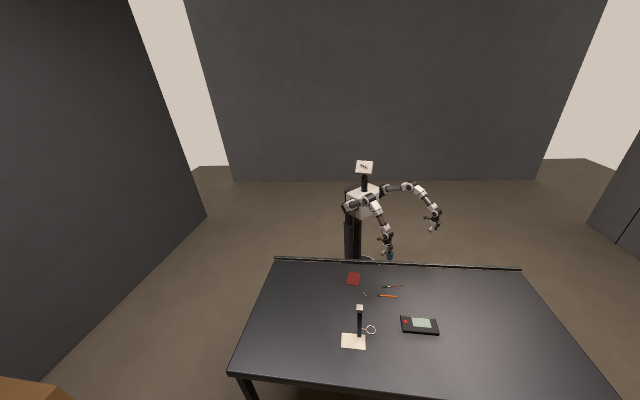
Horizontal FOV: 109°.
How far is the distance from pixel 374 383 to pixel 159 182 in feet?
12.75

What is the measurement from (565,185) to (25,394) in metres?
8.12

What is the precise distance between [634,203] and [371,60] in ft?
14.53

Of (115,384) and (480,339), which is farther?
(115,384)

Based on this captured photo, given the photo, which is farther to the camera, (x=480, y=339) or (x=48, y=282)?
(x=48, y=282)

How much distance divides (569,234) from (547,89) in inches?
107.46

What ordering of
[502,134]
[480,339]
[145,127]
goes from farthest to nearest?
1. [502,134]
2. [145,127]
3. [480,339]

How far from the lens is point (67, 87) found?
97.66 inches

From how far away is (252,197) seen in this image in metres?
5.42

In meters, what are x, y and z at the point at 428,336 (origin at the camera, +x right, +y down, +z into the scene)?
(0.729, 0.917, 1.555)

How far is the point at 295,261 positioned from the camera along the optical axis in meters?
2.27

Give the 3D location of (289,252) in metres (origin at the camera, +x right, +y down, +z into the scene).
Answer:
(-0.481, 0.829, 3.655)

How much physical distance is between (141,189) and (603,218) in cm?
682.0

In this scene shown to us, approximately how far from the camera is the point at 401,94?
15.394 feet

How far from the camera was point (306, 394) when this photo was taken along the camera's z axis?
202.6 centimetres

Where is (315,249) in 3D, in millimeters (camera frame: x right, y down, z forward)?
(-71, 785, 3672)

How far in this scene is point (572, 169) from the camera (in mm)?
5459

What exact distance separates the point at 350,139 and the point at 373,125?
57.8cm

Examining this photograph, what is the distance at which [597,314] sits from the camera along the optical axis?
2446 millimetres

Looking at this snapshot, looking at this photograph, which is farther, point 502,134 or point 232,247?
point 502,134

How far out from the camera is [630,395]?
1861mm

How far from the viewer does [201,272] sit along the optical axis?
11.206 ft

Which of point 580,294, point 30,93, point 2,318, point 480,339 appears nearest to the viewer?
point 480,339
